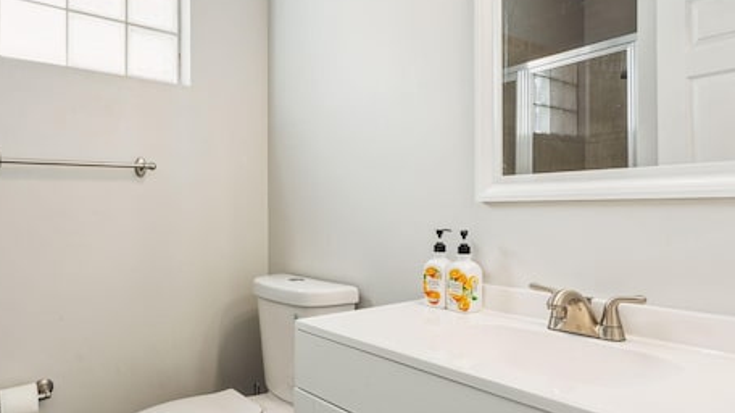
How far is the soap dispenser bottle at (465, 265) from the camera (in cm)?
119.3
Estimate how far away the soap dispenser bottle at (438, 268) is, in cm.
125.3
